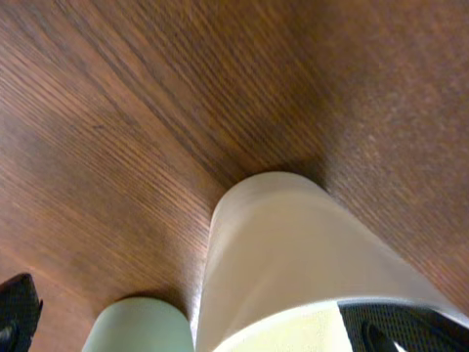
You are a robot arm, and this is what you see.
Lining my fingers up with the green cup at (140,326) takes a sideways move of 3 cm to the left.
The approach-axis offset between the TCP and the green cup at (140,326) is 4 cm.
Going by the hand-eye camera, the hand must shift toward the green cup at (140,326) down.
